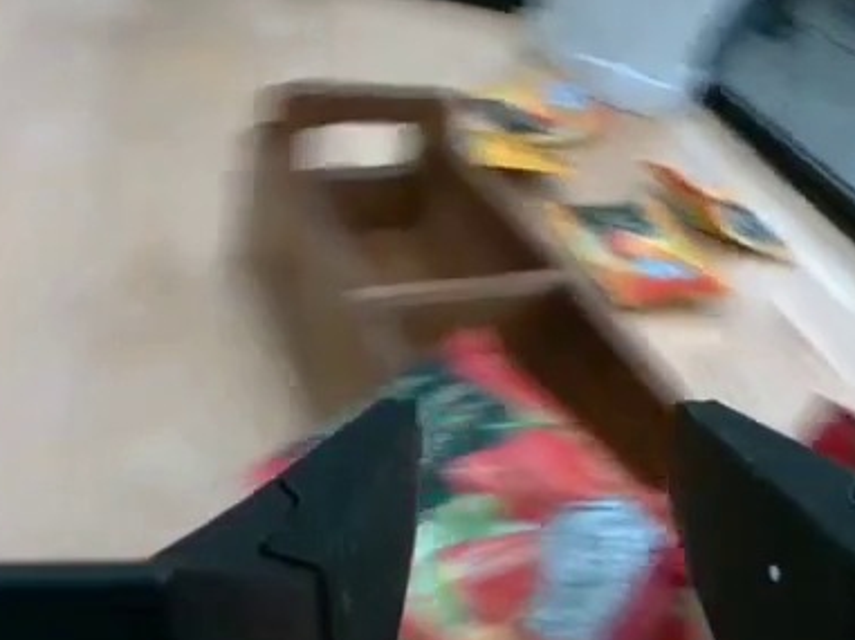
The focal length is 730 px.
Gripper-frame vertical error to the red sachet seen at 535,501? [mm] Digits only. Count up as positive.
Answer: -32
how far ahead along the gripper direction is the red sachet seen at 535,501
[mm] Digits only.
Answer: 22
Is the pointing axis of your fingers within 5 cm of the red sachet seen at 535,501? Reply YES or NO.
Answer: YES
